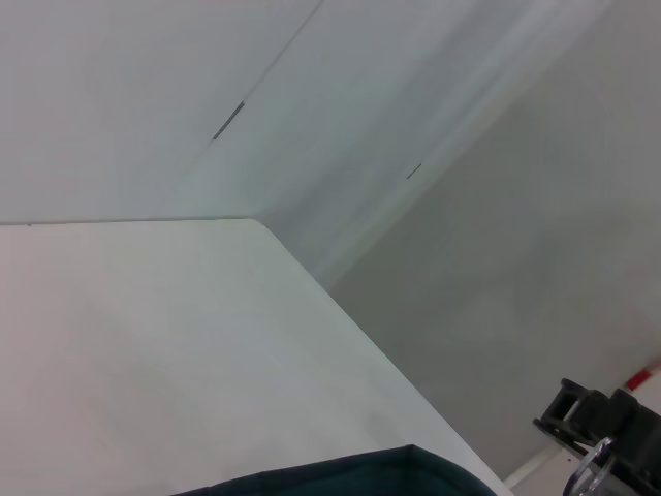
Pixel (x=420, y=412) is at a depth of 28.9 inches.
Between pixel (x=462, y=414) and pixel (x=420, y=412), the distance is 38.1 inches.
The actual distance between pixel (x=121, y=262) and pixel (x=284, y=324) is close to 7.6 inches.
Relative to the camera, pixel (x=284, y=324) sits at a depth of 25.5 inches.
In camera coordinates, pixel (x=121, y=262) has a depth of 20.4 inches.
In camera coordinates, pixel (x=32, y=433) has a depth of 13.5 inches.
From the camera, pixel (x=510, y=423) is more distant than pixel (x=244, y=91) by 43.0 inches.
